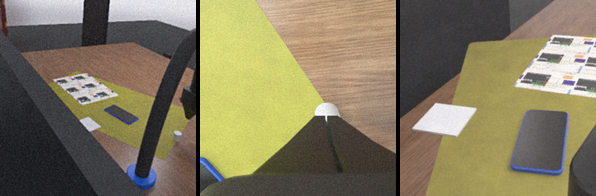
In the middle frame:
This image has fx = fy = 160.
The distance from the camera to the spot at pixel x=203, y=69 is 176 millimetres.
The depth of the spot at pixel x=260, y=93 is 185 millimetres.
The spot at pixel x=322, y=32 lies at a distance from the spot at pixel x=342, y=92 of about 68 millimetres.
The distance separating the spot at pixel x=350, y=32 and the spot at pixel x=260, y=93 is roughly 113 millimetres.
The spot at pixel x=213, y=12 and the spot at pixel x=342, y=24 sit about 115 millimetres from each other.
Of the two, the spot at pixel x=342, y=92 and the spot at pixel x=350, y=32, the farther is the spot at pixel x=342, y=92.
